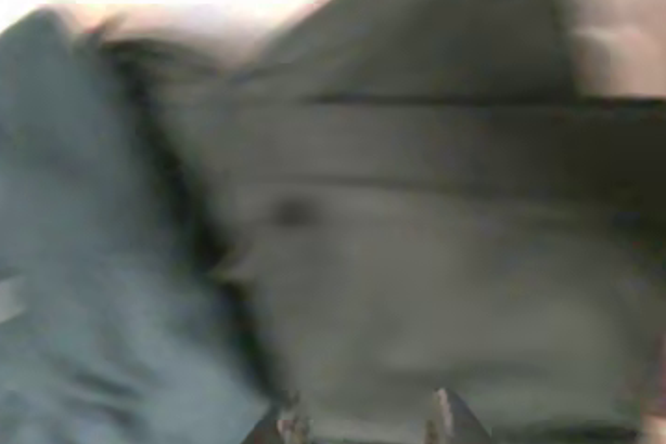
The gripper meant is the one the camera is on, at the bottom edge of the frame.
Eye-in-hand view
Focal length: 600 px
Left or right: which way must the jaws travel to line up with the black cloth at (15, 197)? left
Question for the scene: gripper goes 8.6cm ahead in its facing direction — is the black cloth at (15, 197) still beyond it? yes
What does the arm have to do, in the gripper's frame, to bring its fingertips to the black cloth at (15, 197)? left by 14.1cm / down by 2.1cm / forward by 14.8cm
